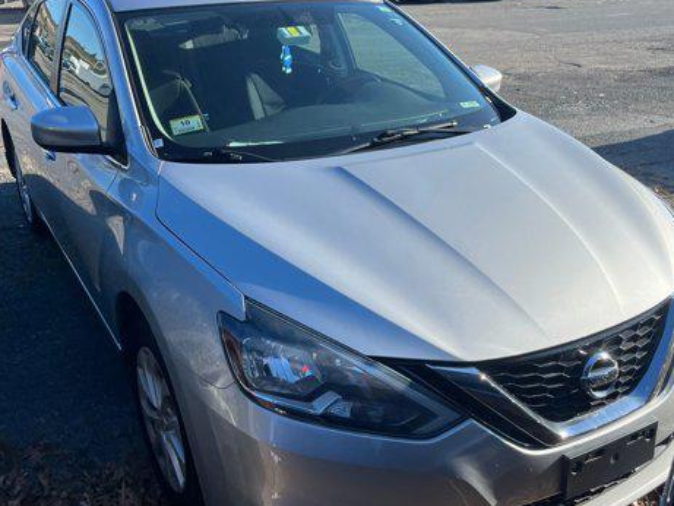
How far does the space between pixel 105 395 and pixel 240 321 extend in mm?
1686

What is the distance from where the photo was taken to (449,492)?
2062mm

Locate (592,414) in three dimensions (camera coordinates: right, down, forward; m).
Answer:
(0.69, 0.44, 2.20)

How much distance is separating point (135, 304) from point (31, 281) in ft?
7.51

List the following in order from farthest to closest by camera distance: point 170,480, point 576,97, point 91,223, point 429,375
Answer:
point 576,97 → point 91,223 → point 170,480 → point 429,375

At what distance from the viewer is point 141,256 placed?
272cm

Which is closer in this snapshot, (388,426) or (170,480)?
(388,426)

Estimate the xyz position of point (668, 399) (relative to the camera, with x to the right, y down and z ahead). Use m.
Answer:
(0.96, 0.42, 2.33)

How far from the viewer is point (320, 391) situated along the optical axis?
2.12 m

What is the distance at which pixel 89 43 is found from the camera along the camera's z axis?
3.67 meters

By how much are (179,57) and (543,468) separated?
2229 millimetres

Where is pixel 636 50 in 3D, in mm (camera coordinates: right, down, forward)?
(5261, -3551, 14350)

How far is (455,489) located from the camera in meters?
2.06

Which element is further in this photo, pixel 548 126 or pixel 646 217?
pixel 548 126

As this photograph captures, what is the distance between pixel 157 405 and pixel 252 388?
0.79 m

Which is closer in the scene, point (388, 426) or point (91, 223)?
point (388, 426)

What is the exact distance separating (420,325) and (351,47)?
2280 mm

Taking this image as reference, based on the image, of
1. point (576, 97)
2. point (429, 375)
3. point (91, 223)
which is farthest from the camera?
point (576, 97)

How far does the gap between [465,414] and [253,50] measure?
2.08 meters

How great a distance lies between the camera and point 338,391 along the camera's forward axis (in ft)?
6.91

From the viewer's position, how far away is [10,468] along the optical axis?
124 inches

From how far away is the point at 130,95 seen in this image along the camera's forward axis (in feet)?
10.4

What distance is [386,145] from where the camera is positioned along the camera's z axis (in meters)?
3.19
